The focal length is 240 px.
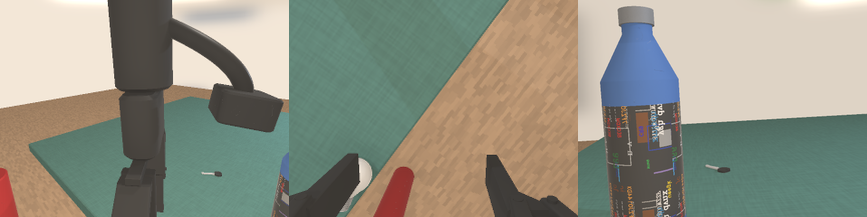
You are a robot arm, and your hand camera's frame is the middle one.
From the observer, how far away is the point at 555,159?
3.314ft

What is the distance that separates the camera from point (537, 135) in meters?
0.99

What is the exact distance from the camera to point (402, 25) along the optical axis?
9.27 inches

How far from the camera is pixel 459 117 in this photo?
996 millimetres

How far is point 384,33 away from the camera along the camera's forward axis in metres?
0.24

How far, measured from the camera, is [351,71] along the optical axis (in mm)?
247

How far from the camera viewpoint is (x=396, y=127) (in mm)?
256

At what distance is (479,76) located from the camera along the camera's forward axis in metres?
0.96

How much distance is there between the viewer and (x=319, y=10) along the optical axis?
23.7 cm

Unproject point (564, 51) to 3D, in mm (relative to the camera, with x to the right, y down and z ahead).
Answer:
(519, -225, 921)
